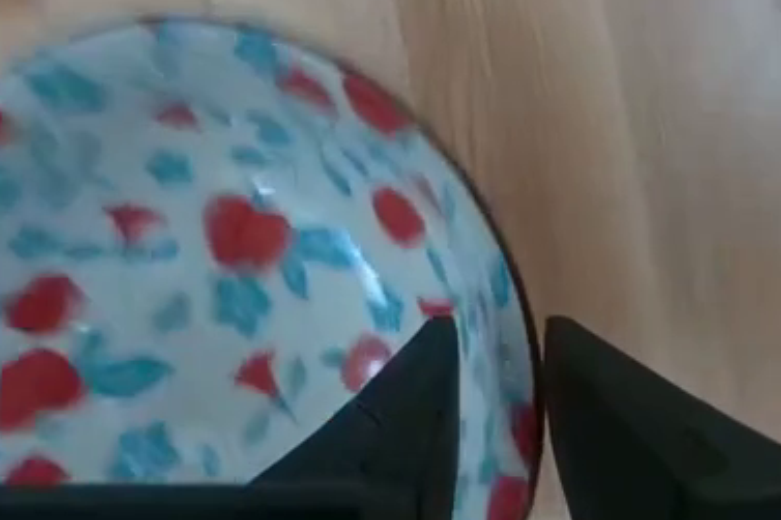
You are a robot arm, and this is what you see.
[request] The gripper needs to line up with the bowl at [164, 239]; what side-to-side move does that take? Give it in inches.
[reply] left: 3 in
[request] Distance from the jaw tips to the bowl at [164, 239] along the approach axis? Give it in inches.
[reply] approximately 2 in
